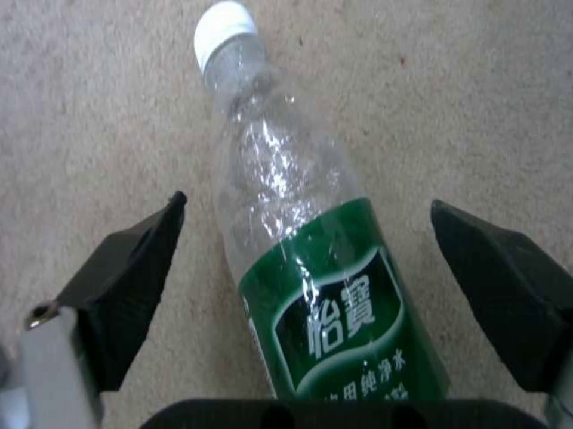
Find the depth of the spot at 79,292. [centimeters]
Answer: roughly 7.1 centimeters
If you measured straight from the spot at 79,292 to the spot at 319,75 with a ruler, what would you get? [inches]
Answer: roughly 5.6 inches
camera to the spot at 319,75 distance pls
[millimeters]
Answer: roughly 169 millimeters
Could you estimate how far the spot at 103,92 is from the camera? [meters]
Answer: roughly 0.164 meters
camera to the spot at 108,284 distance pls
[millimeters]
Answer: roughly 73 millimeters
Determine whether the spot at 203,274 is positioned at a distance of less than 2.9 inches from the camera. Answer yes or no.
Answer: no
